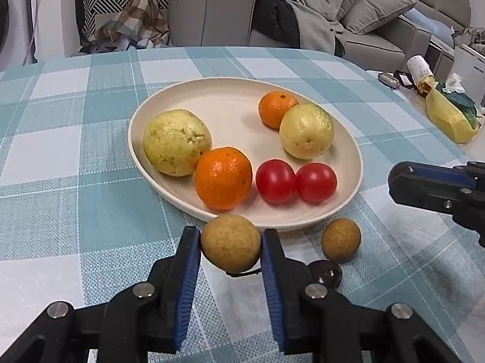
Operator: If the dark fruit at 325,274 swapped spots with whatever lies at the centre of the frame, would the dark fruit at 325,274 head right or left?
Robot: left
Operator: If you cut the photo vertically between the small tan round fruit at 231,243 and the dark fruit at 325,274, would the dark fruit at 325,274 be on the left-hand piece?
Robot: no
